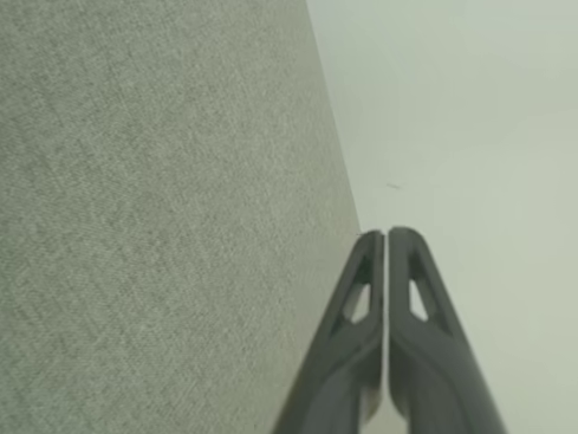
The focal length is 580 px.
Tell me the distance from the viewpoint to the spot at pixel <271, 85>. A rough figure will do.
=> Approximately 33 cm.
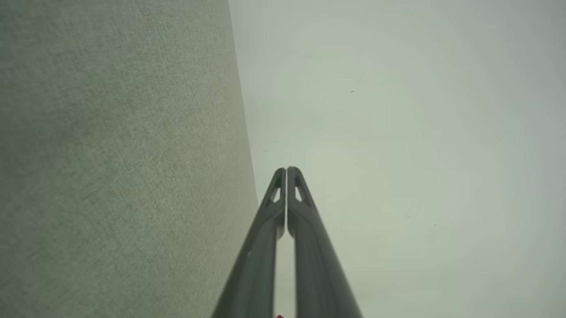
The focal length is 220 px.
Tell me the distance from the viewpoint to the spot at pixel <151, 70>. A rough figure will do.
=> Approximately 17 cm.
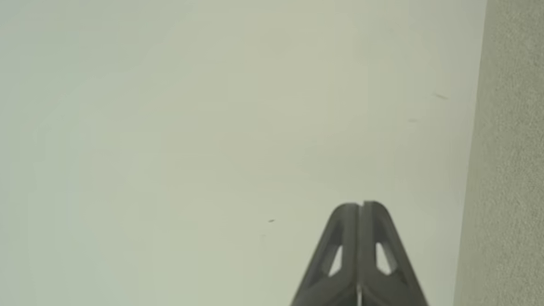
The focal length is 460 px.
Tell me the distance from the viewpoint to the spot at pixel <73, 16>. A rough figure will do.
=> Approximately 44 cm.
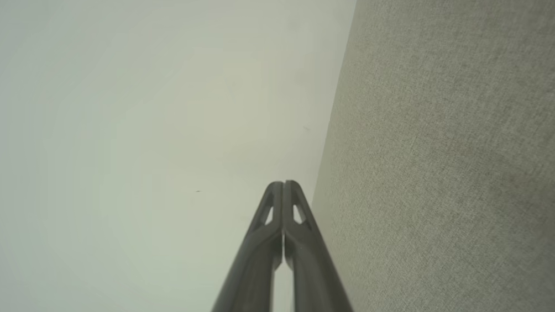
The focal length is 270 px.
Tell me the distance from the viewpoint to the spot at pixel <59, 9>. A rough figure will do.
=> Approximately 36 cm.
